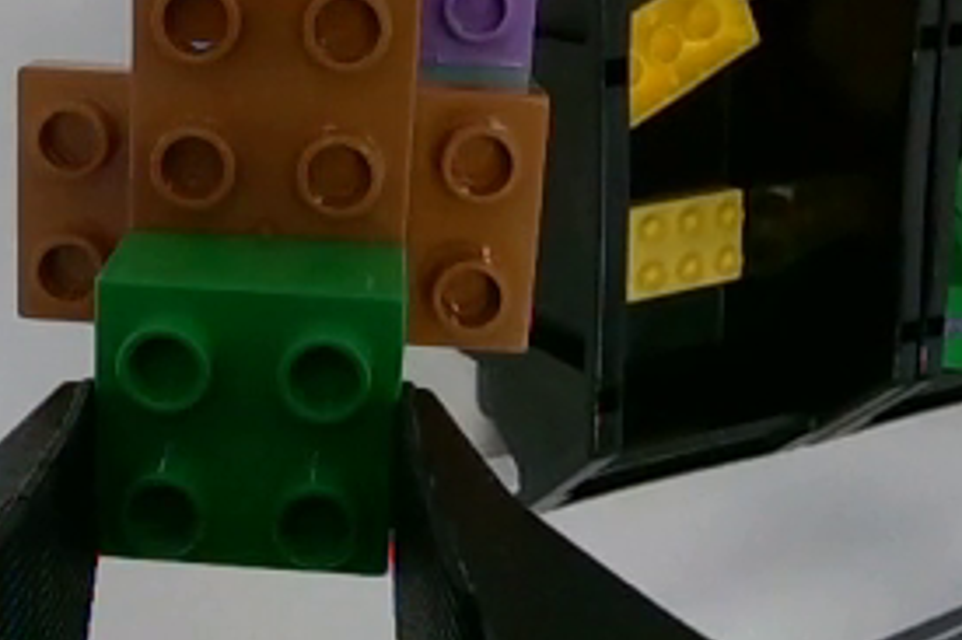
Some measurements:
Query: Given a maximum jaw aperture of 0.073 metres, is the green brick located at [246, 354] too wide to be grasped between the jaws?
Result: Nope.
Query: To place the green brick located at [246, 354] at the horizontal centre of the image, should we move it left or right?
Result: Right.
